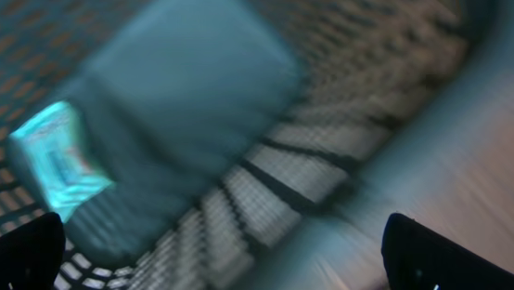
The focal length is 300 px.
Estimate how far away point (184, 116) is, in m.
0.395
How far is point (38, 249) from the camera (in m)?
0.082
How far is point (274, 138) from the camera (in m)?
0.364
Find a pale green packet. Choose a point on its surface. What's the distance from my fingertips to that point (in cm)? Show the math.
Where the fingertips would meet: at (216, 230), depth ~ 9.5 cm
Pale green packet: at (70, 175), depth ~ 36.1 cm
Ahead = object depth - fingertip depth = 36.1 - 9.5 = 26.6 cm
Right of the fingertips ~ -17.7 cm
Down from the fingertips ~ 2.8 cm
Straight-line distance = sqrt(ahead**2 + right**2 + down**2) = sqrt(26.6**2 + (-17.7)**2 + 2.8**2) = 32.1 cm
